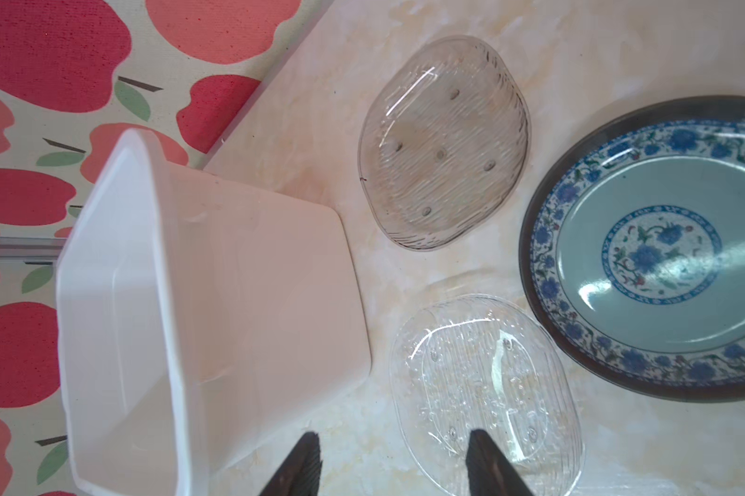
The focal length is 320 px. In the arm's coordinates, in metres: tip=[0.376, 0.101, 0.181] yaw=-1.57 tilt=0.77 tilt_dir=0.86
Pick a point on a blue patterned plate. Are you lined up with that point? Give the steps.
Blue patterned plate: pixel (684, 249)
Spot straight below the gripper: (526, 349)
Offset right in the picture ≈ 0.085 m
Offset up in the picture ≈ 0.066 m
Picture right, in the arm's axes = (cos(yaw), sin(yaw)) = (cos(-1.57), sin(-1.57)) = (0.001, -1.000)
Picture up, in the arm's axes = (-sin(yaw), cos(yaw)) = (1.000, 0.001)
Move = offset right * picture right + offset up * picture up = 0.085 * (0.001, -1.000) + 0.066 * (1.000, 0.001) = (0.066, -0.085) m
New position = tip + move = (0.376, 0.101) + (0.066, -0.085) = (0.442, 0.016) m
Length of the move = sqrt(0.066^2 + (-0.085)^2) = 0.108 m
Lined up (within 0.02 m)? 0.108 >= 0.02, so no
